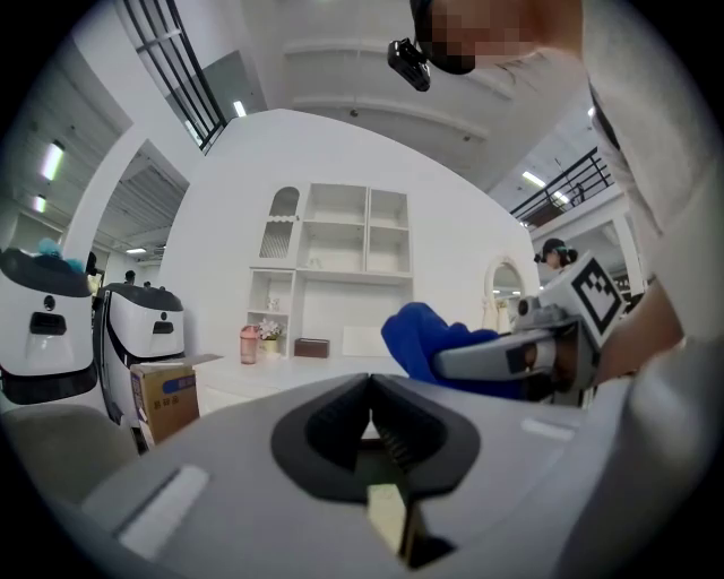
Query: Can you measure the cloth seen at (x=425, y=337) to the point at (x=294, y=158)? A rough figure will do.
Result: approx. 1959 millimeters
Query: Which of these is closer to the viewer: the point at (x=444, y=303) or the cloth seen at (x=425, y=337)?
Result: the cloth seen at (x=425, y=337)
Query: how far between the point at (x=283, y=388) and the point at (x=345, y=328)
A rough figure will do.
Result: approx. 663 millimeters
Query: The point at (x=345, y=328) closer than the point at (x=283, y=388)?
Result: no
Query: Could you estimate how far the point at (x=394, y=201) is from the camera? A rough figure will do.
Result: approx. 1212 millimeters
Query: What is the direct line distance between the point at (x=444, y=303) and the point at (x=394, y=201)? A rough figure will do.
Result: approx. 886 millimeters
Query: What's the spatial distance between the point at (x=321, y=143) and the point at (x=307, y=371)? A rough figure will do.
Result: approx. 2063 millimeters
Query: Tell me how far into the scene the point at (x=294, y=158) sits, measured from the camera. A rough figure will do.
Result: approx. 1375 millimeters
